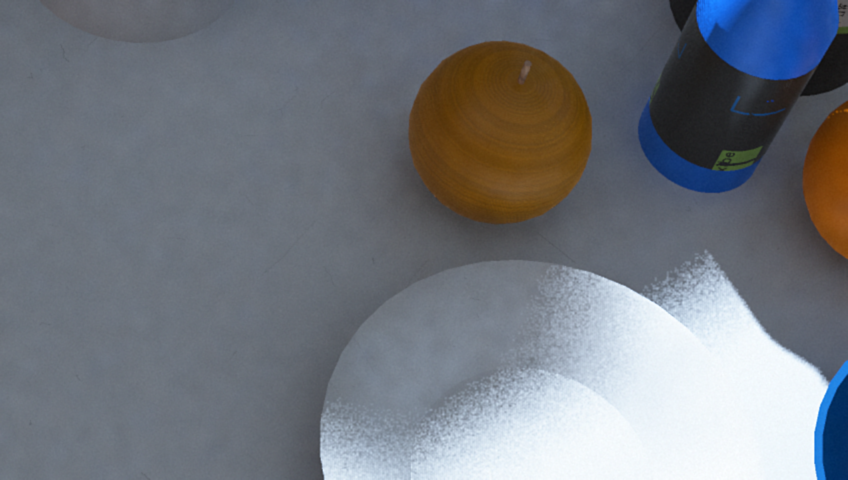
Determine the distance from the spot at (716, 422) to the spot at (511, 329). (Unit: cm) Around 7.7 centimeters.
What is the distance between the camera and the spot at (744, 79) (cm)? It's roughly 69.2 centimeters from the lens.
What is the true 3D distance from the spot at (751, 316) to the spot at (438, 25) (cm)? Around 16.5 centimeters.
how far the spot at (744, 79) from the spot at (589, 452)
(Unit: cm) Straight line: 14.2 centimeters.
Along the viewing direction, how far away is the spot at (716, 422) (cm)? The camera is 67.4 centimeters from the spot at (716, 422).
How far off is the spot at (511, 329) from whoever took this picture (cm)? Somewhere near 68.5 centimeters.
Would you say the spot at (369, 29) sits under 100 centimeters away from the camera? Yep
